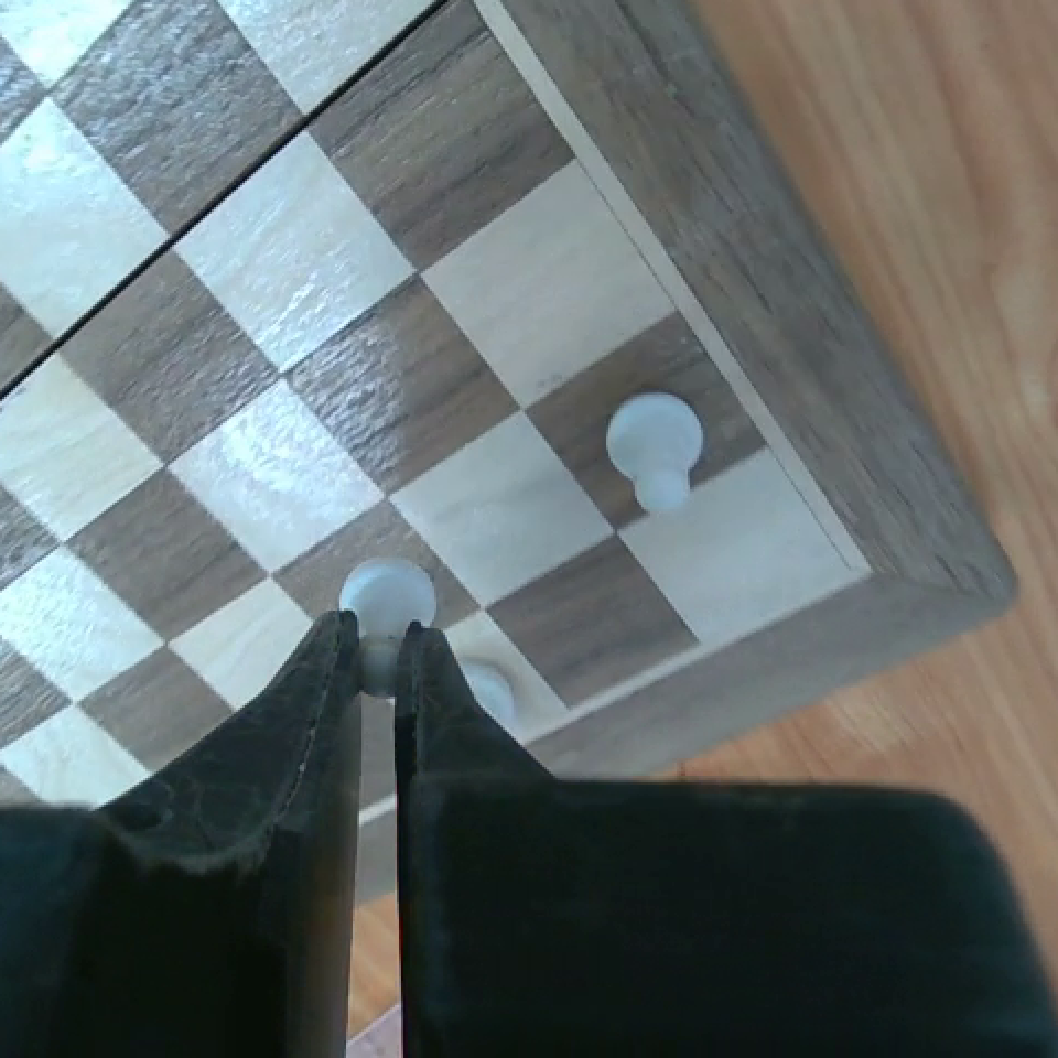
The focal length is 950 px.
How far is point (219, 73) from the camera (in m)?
0.145
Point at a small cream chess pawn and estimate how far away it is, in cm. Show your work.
Position in the image: (653, 435)
Edges: (637, 498), (668, 394)
Size in the image = √((668 − 637)² + (498 − 394)²) = 109 px
True size ≈ 1.8 cm
Depth = focal length × true size ÷ size in the image = 950 × 1.8 ÷ 109 = 15.7 cm
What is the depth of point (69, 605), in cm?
19.9
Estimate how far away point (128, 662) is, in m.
0.204
